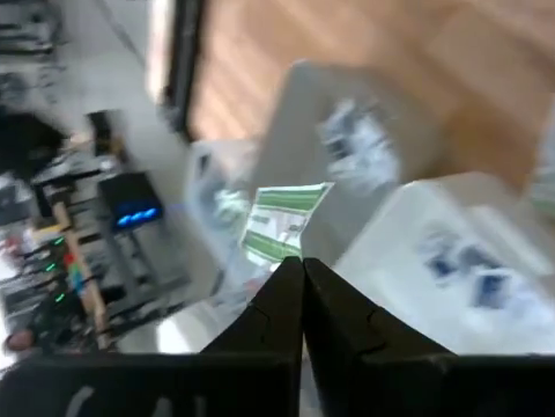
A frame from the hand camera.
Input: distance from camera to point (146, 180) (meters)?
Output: 3.633 m or so.
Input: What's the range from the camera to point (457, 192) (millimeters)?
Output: Its depth is about 244 mm.
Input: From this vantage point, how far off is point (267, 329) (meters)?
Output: 0.064 m.
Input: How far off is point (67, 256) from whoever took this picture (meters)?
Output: Estimated at 3.391 m.
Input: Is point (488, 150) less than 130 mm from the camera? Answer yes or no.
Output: No
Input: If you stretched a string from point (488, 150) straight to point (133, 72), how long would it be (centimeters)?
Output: About 337.3 cm.
